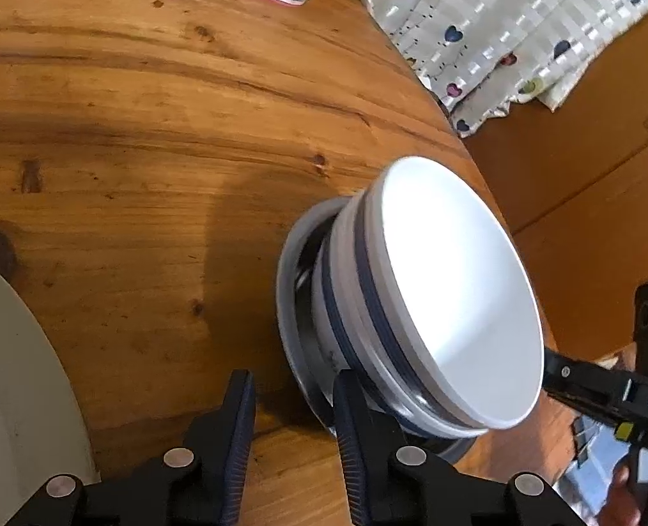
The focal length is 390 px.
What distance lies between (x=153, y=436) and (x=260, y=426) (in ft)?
0.15

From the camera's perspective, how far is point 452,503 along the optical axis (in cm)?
6.2

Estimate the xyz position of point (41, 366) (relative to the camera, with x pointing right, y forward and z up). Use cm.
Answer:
(-7.6, 8.3, -2.8)

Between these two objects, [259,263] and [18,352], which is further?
[259,263]

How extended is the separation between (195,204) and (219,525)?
0.483 feet

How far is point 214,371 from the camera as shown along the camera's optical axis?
0.486 feet

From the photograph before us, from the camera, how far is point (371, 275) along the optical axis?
12.4 cm

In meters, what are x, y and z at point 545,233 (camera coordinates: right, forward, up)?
(0.593, 0.929, 0.084)

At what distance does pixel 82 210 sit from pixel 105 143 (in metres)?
0.04

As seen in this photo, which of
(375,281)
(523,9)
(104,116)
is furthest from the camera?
(523,9)

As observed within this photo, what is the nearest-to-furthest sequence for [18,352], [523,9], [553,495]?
[553,495], [18,352], [523,9]

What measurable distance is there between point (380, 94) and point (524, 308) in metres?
0.28

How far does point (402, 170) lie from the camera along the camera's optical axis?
5.86 inches

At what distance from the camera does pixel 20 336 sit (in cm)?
8.3

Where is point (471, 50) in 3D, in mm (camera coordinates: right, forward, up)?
(379, 836, 536)

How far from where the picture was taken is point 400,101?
0.40 meters

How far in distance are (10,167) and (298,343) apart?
147 millimetres

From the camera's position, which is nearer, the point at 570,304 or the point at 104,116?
the point at 104,116

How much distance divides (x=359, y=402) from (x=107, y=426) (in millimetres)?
88

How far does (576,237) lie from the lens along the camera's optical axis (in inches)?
33.94

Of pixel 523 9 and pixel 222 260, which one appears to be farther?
pixel 523 9

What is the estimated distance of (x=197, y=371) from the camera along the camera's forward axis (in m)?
0.14

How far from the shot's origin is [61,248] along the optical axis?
0.13m
